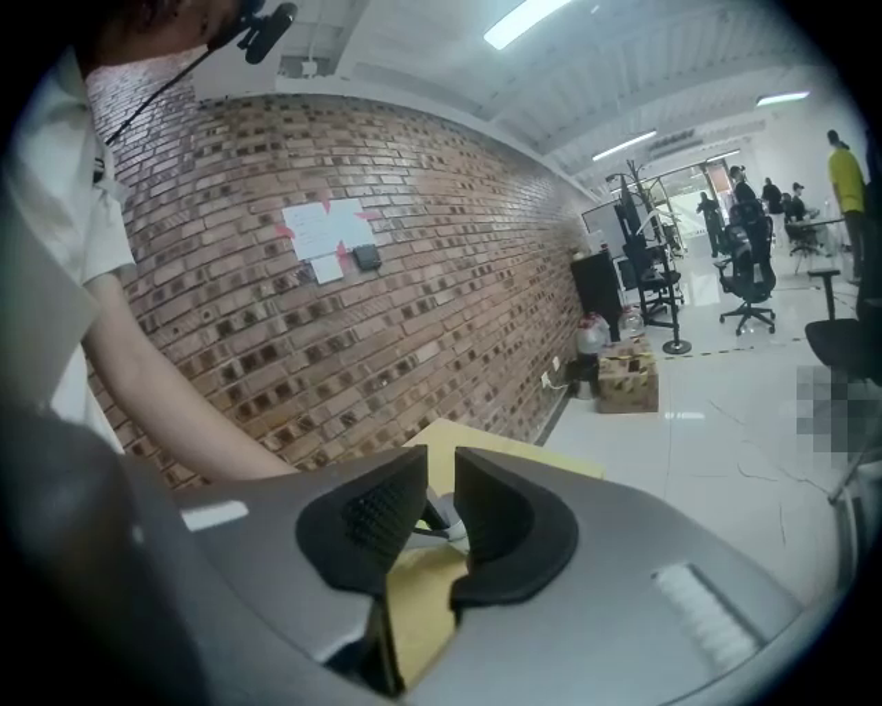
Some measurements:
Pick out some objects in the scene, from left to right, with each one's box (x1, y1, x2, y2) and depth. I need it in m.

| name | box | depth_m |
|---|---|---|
| white paper sheet | [283, 203, 339, 261] | 0.592 |
| white paper sheet | [311, 254, 343, 284] | 0.630 |
| white paper sheet | [329, 199, 376, 251] | 0.690 |
| black cabinet | [571, 251, 623, 342] | 1.840 |
| clear plastic bag | [577, 313, 611, 354] | 1.636 |
| clear plastic bag | [619, 306, 645, 341] | 1.584 |

